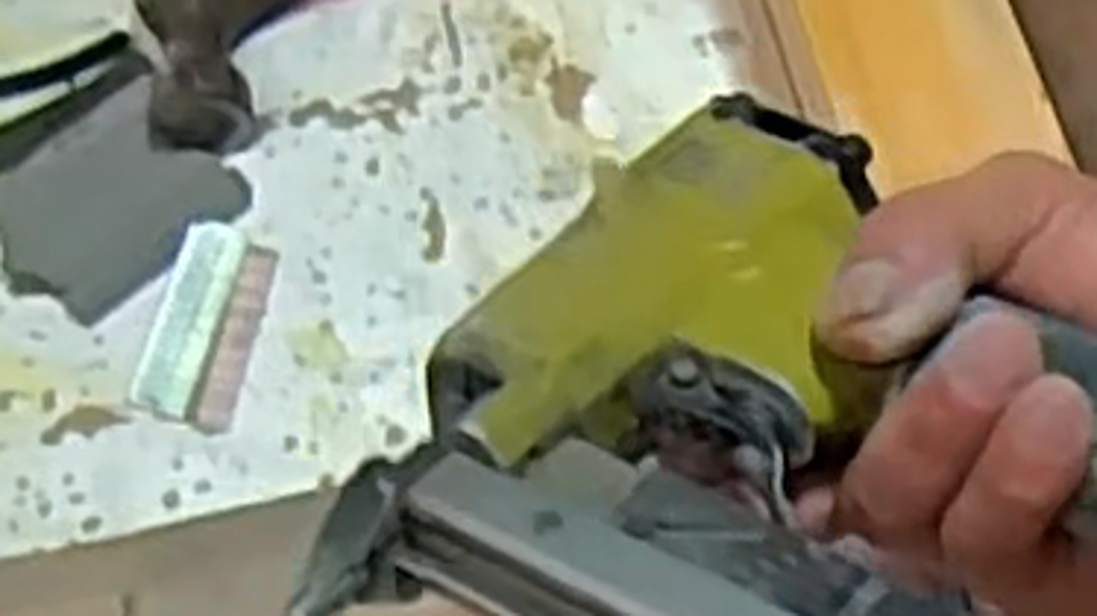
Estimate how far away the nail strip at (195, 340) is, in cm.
57.3
